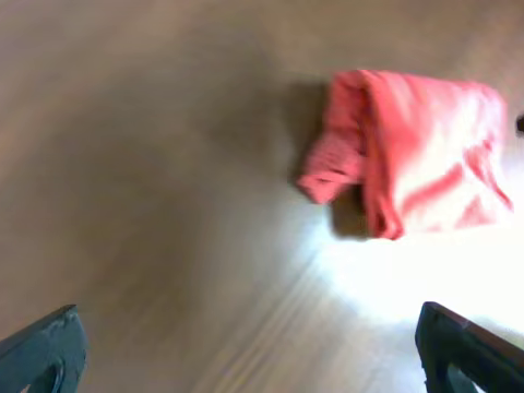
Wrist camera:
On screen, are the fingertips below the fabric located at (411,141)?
Yes.

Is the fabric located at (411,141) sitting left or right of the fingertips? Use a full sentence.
To grasp the fabric, the jaws have to slide right.

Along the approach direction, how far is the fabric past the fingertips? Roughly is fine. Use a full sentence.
Depth-wise, along the approach, the fabric lies in front of the fingers by 27 centimeters.

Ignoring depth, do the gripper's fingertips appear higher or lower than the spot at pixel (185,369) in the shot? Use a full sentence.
In the shot, the gripper's fingertips appear higher than the spot at pixel (185,369).

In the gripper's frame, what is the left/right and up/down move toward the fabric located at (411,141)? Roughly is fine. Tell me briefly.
You'd move 15 centimeters to the right and 3 centimeters down.

